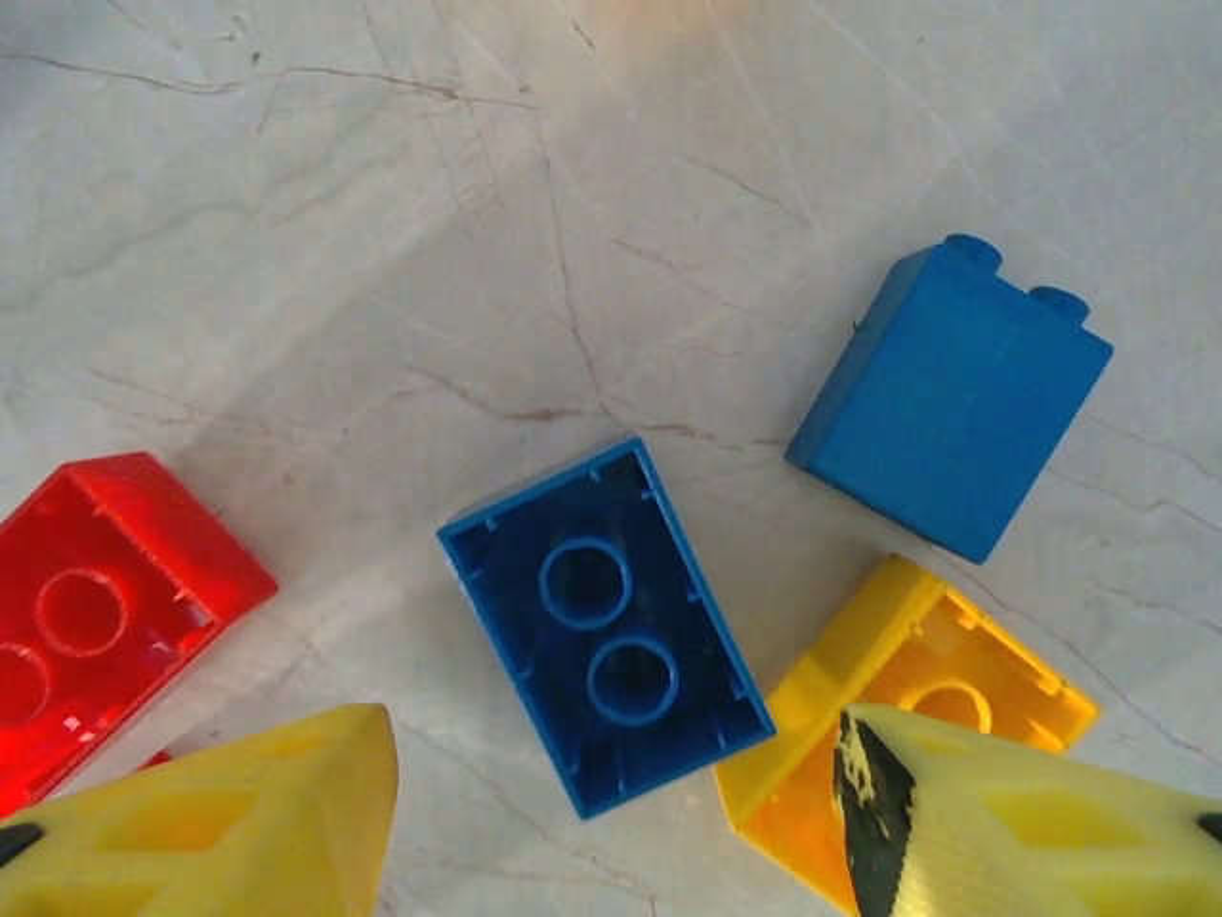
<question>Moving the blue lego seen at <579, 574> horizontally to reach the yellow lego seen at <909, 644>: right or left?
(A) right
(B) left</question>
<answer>(A)</answer>
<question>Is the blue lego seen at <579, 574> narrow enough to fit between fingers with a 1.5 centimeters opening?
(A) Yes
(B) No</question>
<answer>(B)</answer>
